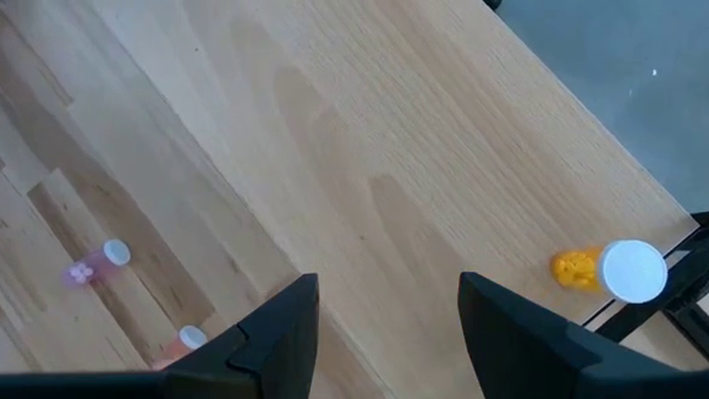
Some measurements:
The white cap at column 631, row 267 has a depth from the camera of 16.6 cm.
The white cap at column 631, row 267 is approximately 2.7 cm in width.
